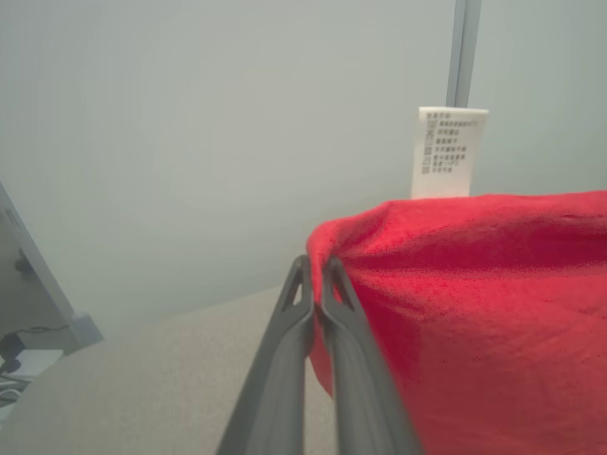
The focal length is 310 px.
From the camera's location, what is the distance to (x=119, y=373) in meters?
0.40

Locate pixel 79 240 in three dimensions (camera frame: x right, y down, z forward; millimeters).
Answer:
(-450, 27, 642)

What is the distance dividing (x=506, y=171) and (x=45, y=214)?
1176 mm

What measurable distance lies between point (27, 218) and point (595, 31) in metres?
1.48

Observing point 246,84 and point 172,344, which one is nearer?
point 172,344

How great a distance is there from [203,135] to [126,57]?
171mm

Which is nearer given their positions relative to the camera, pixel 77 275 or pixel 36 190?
pixel 36 190

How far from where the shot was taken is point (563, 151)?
0.99m

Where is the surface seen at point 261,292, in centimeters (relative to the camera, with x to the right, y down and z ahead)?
(-7.1, 11.2, 53.1)

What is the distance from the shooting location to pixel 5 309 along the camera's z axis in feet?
4.08

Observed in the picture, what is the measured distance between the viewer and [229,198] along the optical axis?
0.70m

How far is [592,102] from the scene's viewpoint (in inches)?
36.91

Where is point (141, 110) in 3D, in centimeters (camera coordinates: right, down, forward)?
(-29.0, -20.9, 58.0)

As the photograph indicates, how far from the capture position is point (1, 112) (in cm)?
51.8

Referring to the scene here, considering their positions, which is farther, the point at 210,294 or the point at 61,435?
the point at 210,294

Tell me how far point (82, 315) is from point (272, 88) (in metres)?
0.65

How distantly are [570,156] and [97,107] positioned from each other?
4.426ft

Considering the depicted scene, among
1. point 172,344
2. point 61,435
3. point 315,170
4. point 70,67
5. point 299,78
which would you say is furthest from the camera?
point 315,170

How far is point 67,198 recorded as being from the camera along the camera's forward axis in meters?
0.60

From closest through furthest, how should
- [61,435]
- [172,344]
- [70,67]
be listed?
[61,435] → [172,344] → [70,67]

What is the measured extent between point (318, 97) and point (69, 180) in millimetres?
506

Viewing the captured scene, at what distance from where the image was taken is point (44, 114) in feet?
1.76

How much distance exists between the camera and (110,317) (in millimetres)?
730
